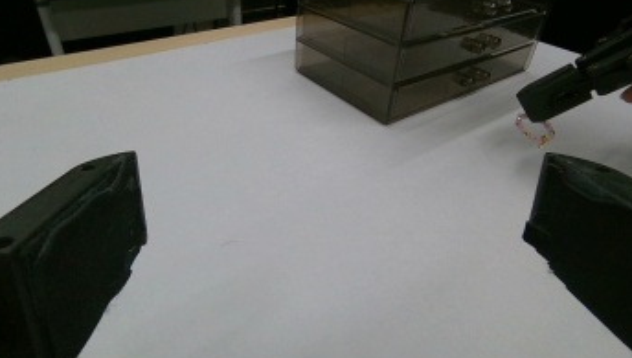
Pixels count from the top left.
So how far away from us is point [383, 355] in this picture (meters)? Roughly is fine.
about 0.18 meters
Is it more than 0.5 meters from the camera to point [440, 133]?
no
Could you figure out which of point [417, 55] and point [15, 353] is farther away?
point [417, 55]
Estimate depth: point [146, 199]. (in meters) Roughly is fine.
about 0.25 meters
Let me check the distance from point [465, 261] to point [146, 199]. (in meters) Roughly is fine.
about 0.19 meters
